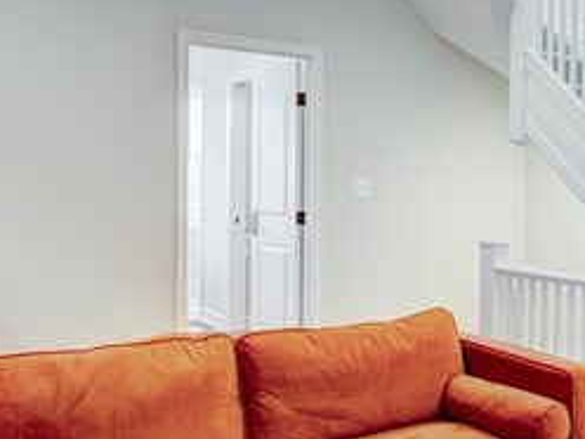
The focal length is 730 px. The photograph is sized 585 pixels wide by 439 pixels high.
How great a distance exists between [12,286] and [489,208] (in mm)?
3010

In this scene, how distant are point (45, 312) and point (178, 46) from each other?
1.50m

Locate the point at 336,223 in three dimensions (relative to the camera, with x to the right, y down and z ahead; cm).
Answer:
(29, 2, 458)

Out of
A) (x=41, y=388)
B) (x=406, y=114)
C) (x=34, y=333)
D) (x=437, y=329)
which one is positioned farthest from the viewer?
(x=406, y=114)

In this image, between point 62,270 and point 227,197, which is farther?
point 227,197

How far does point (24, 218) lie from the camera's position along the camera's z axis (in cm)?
379

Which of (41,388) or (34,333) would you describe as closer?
(41,388)

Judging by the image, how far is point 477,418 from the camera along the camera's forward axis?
2.43 m

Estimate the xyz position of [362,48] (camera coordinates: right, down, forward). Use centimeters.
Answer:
(46, -109, 461)

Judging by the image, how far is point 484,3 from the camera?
417 cm

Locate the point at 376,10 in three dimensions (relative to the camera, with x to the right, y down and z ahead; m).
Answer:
(0.55, -1.34, 4.65)

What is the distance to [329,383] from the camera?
2422 millimetres

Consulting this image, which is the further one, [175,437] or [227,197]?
[227,197]

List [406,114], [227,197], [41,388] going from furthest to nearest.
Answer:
[227,197] → [406,114] → [41,388]

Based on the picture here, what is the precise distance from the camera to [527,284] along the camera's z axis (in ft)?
11.6

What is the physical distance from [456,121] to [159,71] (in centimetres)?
201

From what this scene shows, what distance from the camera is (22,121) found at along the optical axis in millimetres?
3775

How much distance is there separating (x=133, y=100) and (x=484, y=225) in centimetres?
251

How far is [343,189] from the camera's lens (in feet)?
15.1

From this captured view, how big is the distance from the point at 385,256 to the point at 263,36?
156 cm

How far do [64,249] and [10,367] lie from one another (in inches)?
68.8

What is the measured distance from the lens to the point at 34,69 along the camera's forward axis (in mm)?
3798

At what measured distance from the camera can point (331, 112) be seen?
4535 millimetres
